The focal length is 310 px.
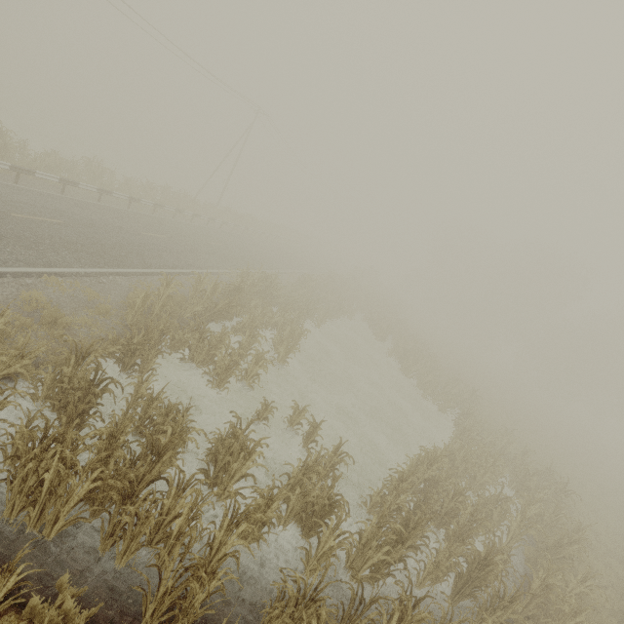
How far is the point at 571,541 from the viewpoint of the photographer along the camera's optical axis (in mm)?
10289

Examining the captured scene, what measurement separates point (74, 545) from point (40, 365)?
14.0 ft

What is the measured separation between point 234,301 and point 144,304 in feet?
11.8

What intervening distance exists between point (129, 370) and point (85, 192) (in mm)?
15785

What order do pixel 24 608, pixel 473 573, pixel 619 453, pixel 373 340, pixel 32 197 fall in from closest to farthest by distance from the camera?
pixel 24 608 < pixel 473 573 < pixel 32 197 < pixel 373 340 < pixel 619 453

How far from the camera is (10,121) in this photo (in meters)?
26.8

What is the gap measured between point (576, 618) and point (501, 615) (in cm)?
256

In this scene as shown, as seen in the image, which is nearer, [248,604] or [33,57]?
[248,604]

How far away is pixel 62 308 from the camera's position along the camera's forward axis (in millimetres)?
9055

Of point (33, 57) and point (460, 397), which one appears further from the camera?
point (33, 57)

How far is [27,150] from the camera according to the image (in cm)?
1678

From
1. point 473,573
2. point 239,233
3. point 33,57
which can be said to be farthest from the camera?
point 33,57

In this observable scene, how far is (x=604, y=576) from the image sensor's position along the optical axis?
38.4 ft

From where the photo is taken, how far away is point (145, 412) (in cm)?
706

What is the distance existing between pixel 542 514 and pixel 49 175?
2640 cm

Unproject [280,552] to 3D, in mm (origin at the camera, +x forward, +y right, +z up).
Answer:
(6676, -678, -5142)

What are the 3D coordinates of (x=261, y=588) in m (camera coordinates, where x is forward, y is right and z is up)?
(5.84, -0.94, -5.17)

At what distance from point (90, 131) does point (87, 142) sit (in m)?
11.6

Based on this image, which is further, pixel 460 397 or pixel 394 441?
pixel 460 397

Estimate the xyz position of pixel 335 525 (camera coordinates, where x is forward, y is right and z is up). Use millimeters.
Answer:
(6207, 475, -4238)

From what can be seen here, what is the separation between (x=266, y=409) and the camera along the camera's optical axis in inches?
377
